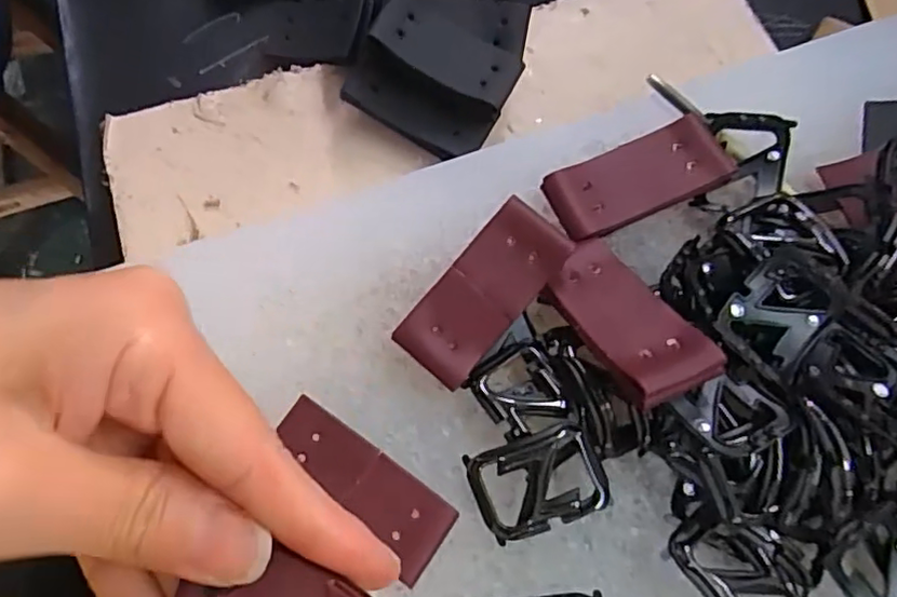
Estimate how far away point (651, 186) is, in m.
0.23
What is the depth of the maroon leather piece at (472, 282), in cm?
21.2
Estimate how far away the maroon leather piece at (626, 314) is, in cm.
20.4
